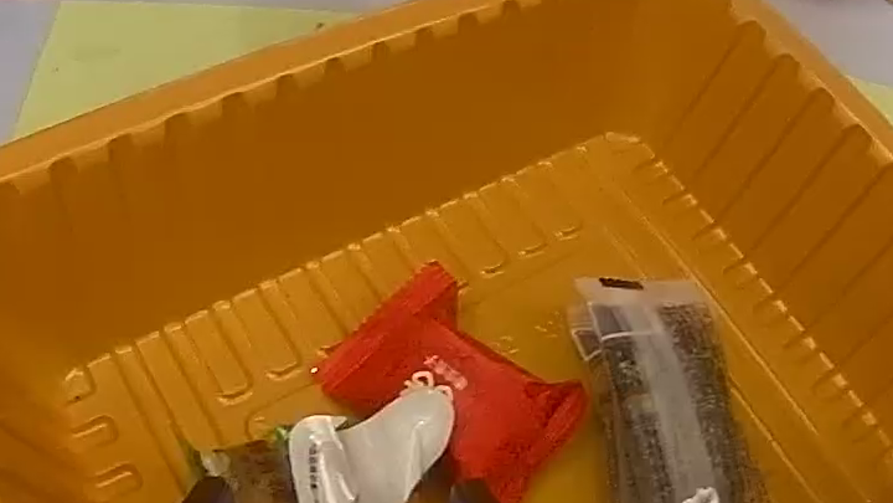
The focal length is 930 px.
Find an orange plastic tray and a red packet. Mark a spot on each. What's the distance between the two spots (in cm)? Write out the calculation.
Orange plastic tray: at (132, 280), depth ≈ 25.0 cm
Red packet: at (510, 420), depth ≈ 23.0 cm
Gap in the image plane ≈ 10.6 cm
Depth gap = 25.0 - 23.0 = 2.0 cm
Total distance = √(gap in the image plane² + depth gap²) = √(10.6² + 2.0²) = 10.8 cm
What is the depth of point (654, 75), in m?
0.303
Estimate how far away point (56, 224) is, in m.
0.226
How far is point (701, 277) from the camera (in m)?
0.289
